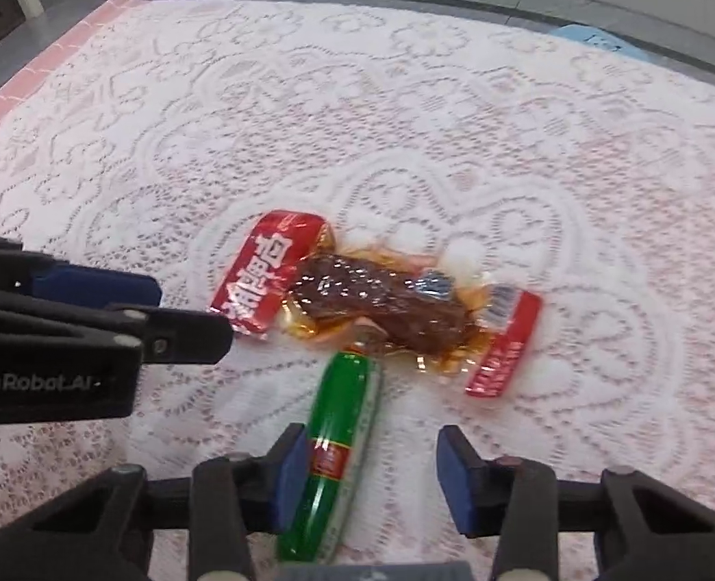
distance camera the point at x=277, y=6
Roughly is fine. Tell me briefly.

Close to 426 mm.

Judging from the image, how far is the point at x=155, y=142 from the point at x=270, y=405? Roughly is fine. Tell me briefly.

Straight line: 213 mm.

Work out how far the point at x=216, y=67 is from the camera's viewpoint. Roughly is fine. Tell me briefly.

Maybe 368 mm.

